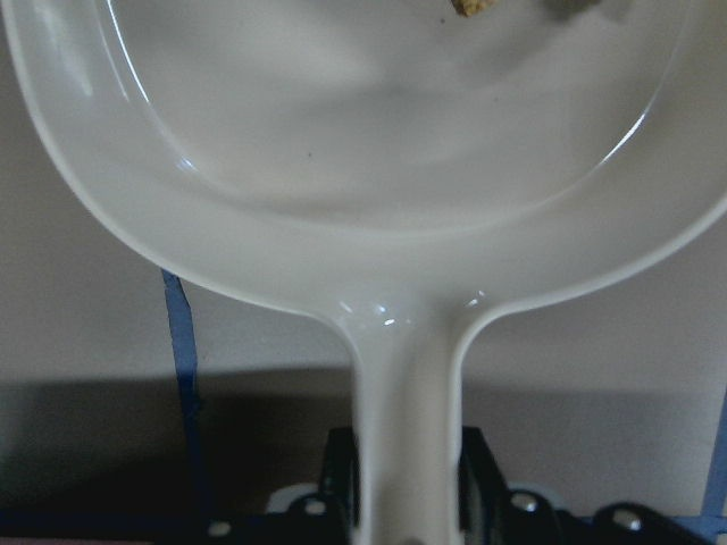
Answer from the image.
What depth would a depth sensor at the camera report for point x=83, y=447 in mm?
=> Around 245 millimetres.
i need the depth for point x=286, y=86
(in mm)
=> Around 186 millimetres.
Roughly how far is point x=286, y=86 from point x=498, y=189 in the actual scene in mm?
=> Around 85 millimetres.
Find out if point x=498, y=189 is farther than 300 millimetres from the camera
(yes/no)
=> No.
For this image, is the camera closer to point x=398, y=245 or not, when compared with point x=61, y=56? (yes/no)
=> No.
